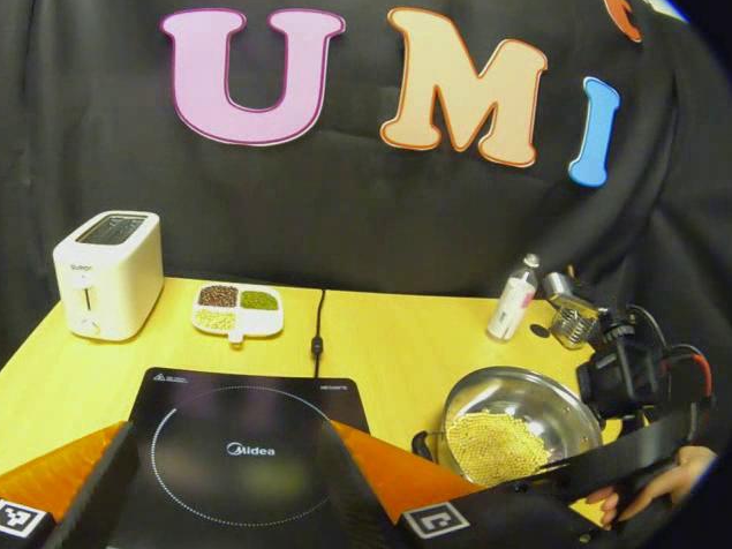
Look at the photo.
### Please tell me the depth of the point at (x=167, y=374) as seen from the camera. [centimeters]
Around 36.5 centimeters.

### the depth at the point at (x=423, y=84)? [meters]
About 0.561 meters.

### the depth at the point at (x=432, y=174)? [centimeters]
I'd estimate 66.2 centimeters.

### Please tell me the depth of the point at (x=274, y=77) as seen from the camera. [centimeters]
It's 52.3 centimeters away.

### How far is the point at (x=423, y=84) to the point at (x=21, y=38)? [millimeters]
It's about 766 millimeters.

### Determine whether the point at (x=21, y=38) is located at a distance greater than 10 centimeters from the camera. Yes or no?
yes

